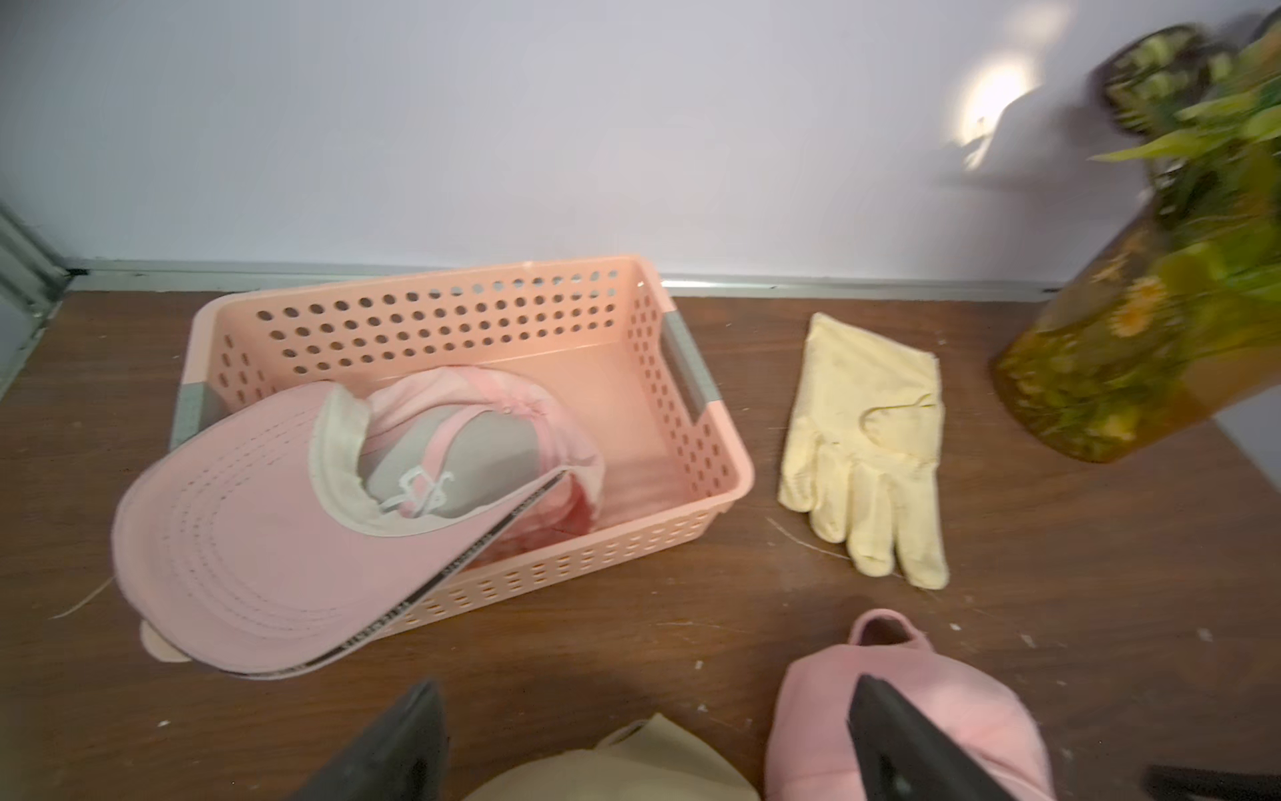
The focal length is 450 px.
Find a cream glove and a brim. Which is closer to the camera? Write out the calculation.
Cream glove: at (861, 457), depth ~ 38.7 cm
Brim: at (264, 588), depth ~ 19.8 cm
Comparison: 19.8 < 38.7
Closer: brim
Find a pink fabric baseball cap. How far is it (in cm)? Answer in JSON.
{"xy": [309, 515], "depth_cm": 22.8}
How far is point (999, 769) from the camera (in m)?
0.196
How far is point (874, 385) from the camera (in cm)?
43.6
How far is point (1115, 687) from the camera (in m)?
0.331
